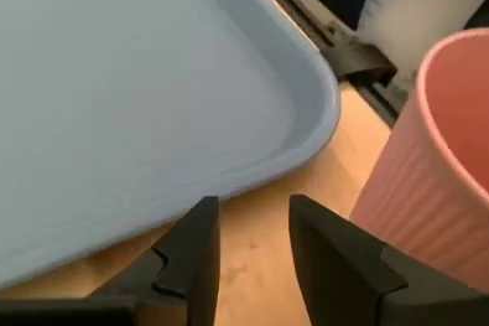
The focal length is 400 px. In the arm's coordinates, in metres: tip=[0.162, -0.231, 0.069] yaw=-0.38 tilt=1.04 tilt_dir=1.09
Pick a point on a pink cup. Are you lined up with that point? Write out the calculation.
Pink cup: at (483, 160)
Where the gripper would land if lowered straight down: (207, 299)
Gap right in the image ≈ 0.093 m
Gap up in the image ≈ 0.033 m
Image right, in the arm's axes = (cos(yaw), sin(yaw)) = (cos(-0.38), sin(-0.38)) = (0.929, -0.371)
Image up, in the arm's axes = (-sin(yaw), cos(yaw)) = (0.371, 0.929)
Move = gap right · image right + gap up · image up = 0.093 · (0.929, -0.371) + 0.033 · (0.371, 0.929) = (0.099, -0.004) m
Target = tip + move = (0.162, -0.231) + (0.099, -0.004) = (0.261, -0.235) m
Distance to move = √(0.099² + (-0.004)²) = 0.099 m
Lined up (within 0.02 m)? 0.099 ≥ 0.02, so no
